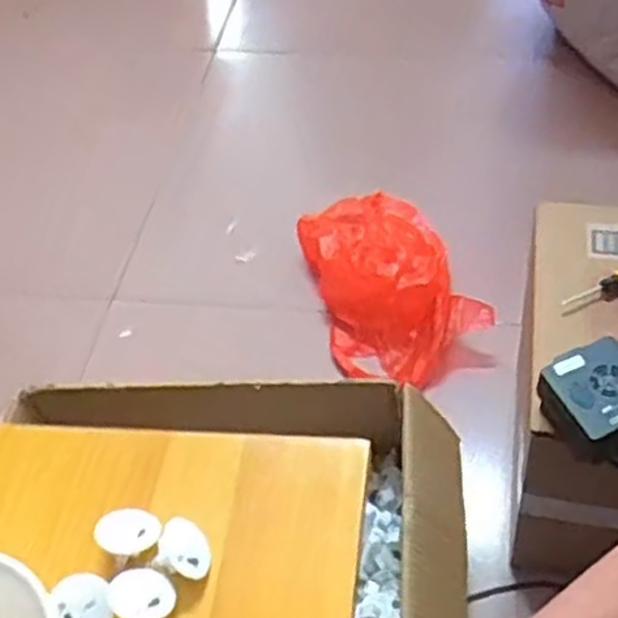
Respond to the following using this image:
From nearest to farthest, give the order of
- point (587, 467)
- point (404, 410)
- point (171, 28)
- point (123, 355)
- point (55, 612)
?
point (55, 612) → point (587, 467) → point (404, 410) → point (123, 355) → point (171, 28)

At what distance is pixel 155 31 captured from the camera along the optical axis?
6.859 ft

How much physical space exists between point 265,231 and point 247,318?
0.560 feet

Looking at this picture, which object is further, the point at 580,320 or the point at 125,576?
the point at 580,320

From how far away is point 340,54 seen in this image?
154.6 cm

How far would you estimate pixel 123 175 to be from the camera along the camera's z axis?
2.41 meters

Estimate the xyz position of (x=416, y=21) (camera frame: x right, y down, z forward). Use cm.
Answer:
(18.7, -49.7, 144.3)

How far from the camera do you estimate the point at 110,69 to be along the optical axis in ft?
7.01

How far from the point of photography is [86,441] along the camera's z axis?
53.0 cm

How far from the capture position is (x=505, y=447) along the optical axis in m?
1.09

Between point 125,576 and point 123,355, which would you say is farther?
point 123,355

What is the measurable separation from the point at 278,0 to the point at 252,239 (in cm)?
56.0

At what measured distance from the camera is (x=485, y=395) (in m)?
1.09

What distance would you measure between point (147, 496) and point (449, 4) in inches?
43.84

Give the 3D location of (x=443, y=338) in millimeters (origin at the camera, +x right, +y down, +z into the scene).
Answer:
(175, 38, 1075)

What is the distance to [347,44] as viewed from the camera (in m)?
1.53

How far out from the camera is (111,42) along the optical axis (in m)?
2.07

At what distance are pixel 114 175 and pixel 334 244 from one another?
1460mm

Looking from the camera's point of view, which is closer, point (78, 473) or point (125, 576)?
point (125, 576)

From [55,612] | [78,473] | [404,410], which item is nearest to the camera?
[55,612]

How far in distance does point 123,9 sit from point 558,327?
1.59 metres

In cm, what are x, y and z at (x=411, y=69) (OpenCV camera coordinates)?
(18.4, -42.6, 148.7)

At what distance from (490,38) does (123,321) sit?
74.3 cm
